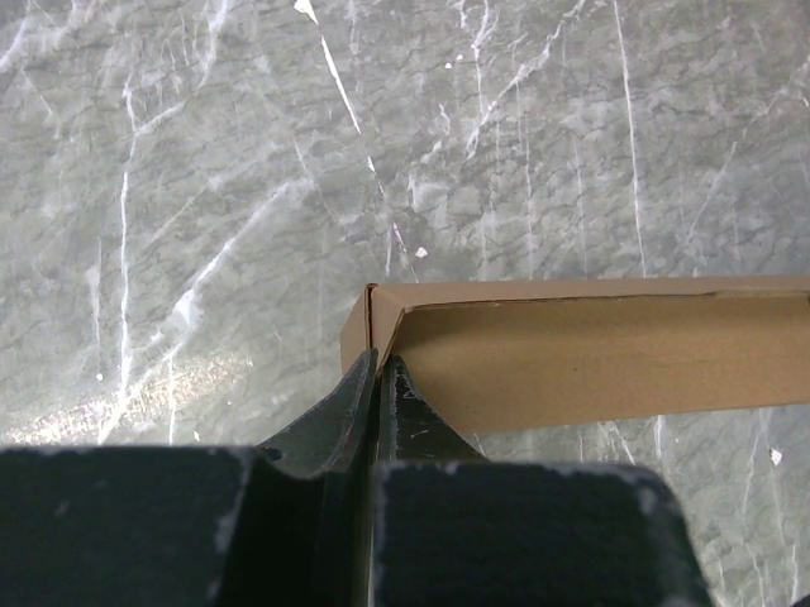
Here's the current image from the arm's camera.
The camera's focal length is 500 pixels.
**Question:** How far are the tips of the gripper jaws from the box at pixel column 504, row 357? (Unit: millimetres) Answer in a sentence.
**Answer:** Measured from the fingertips, the box at pixel column 504, row 357 is 42 millimetres away.

